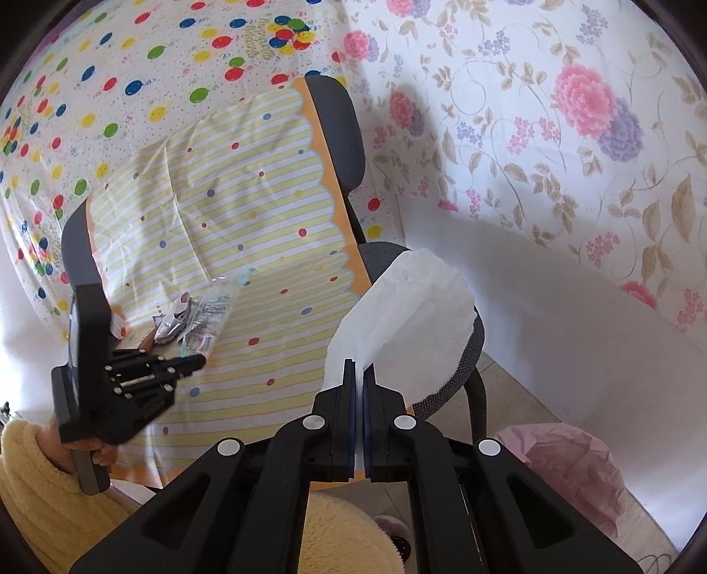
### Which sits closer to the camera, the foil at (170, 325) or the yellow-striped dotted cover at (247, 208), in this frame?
The foil.

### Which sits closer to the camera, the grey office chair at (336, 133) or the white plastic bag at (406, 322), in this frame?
The white plastic bag.

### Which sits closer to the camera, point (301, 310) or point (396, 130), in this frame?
Point (301, 310).

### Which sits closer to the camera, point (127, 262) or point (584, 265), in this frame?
Point (584, 265).

